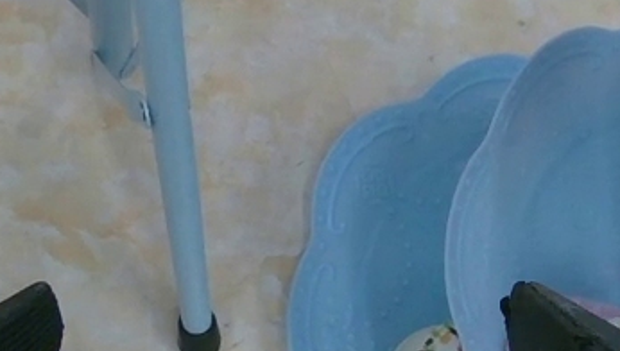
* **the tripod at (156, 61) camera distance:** 22.5 cm
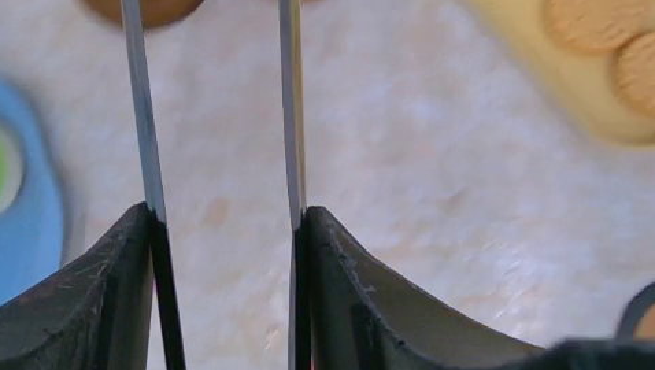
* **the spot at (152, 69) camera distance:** 38.1 cm
